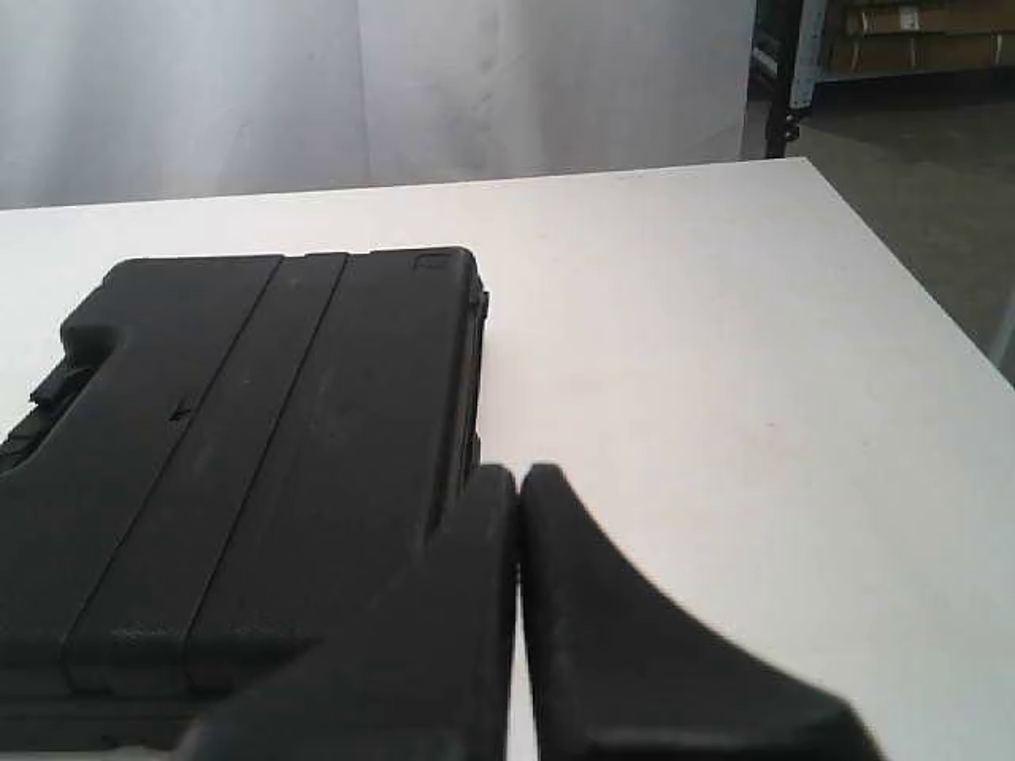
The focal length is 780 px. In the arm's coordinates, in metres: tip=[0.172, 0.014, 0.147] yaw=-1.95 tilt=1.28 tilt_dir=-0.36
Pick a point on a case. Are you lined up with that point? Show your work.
Case: at (238, 460)
Where the gripper would land if it went straight down: below the picture
Error right in the picture ≈ -0.110 m
Error up in the picture ≈ 0.144 m
Picture right, in the arm's axes = (cos(yaw), sin(yaw)) = (cos(-1.95), sin(-1.95)) = (-0.370, -0.929)
Picture up, in the arm's axes = (-sin(yaw), cos(yaw)) = (0.929, -0.370)
Move = error right × picture right + error up × picture up = -0.110 × (-0.370, -0.929) + 0.144 × (0.929, -0.370) = (0.174, 0.049) m
Target = tip + move = (0.172, 0.014) + (0.174, 0.049) = (0.346, 0.063) m
Distance to move = √(0.174² + 0.049²) = 0.181 m
Lined up (within 0.02 m)? 0.181 ≥ 0.02, so no
